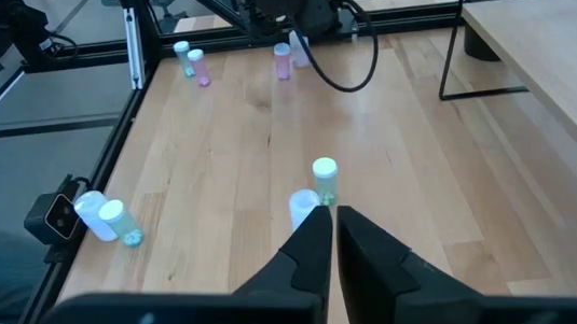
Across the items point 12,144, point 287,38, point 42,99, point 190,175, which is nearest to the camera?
point 190,175

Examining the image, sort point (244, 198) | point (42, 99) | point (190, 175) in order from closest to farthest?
point (244, 198), point (190, 175), point (42, 99)

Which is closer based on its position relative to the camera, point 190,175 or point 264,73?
point 190,175

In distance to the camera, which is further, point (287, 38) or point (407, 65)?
point (287, 38)

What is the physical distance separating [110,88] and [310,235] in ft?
8.19

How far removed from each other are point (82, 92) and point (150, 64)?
1.92 metres

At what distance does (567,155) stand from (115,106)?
2.19 m

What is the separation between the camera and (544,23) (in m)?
0.39

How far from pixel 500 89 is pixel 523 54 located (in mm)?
216

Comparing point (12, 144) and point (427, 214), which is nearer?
point (427, 214)

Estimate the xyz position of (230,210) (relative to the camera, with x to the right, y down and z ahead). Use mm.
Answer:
(-73, 61, 444)

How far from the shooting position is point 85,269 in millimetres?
411

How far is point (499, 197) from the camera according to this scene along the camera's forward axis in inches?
16.02

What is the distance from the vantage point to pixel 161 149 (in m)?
0.55

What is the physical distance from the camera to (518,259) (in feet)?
1.15

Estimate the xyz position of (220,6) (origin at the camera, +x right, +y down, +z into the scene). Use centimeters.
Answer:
(-14.0, -32.0, 72.0)

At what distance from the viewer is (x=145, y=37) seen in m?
0.76

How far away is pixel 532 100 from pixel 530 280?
314 mm

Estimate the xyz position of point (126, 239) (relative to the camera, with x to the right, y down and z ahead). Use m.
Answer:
(-0.190, 0.091, 0.414)

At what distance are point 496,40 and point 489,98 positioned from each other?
18.3cm

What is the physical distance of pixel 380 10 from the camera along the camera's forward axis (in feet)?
2.50

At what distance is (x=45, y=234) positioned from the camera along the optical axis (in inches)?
16.08

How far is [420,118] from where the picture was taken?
0.52m
